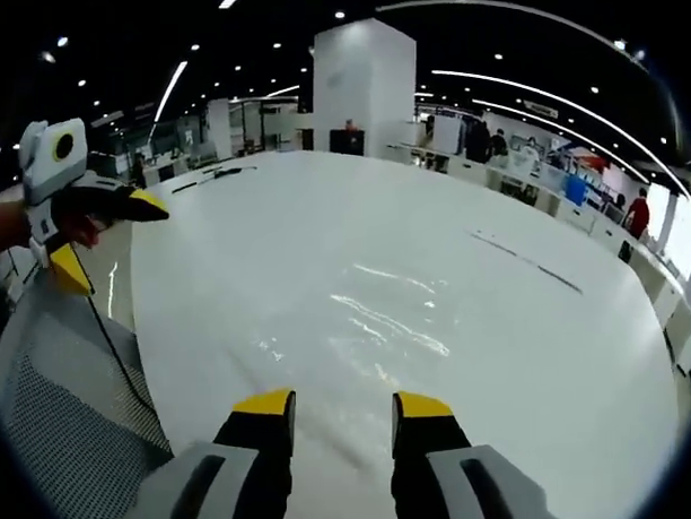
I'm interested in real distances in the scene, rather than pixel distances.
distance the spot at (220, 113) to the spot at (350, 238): 6.354 m
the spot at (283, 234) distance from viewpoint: 0.423 m
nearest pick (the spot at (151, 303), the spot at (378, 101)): the spot at (151, 303)
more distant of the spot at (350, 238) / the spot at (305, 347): the spot at (350, 238)
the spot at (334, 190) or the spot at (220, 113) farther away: the spot at (220, 113)
